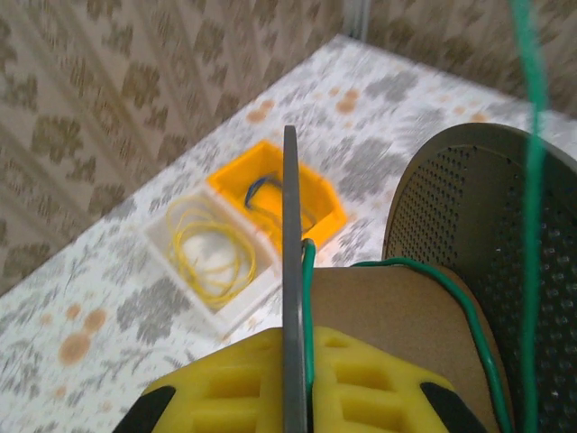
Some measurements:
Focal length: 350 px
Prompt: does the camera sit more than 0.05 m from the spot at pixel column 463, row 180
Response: Yes.

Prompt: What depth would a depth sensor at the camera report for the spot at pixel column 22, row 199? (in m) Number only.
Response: 0.471

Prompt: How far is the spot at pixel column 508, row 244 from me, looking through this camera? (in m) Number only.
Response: 0.109

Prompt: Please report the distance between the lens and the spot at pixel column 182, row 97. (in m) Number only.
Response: 0.597

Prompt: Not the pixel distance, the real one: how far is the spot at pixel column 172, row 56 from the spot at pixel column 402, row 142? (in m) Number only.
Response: 0.418

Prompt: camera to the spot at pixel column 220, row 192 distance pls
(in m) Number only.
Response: 0.501

